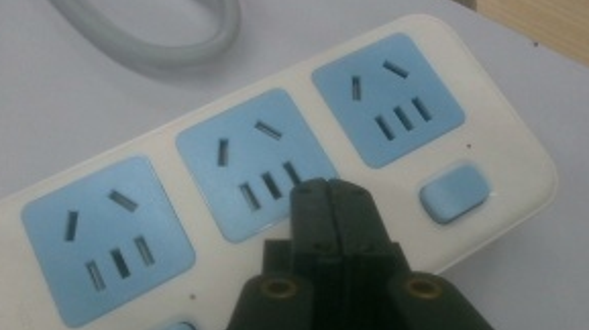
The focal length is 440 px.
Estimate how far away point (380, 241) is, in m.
0.079
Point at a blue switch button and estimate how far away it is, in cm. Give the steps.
Pixel: (453, 194)
Opposite edges: (442, 173), (466, 213)
Size in the image = sqrt((466 - 442)^2 + (213 - 173)^2) = 47 px
Physical size ≈ 1.2 cm
Depth = focal length * physical size / size in the image = 440 * 1.2 / 47 = 11.2 cm
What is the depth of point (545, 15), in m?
0.206
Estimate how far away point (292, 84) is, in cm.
12.6
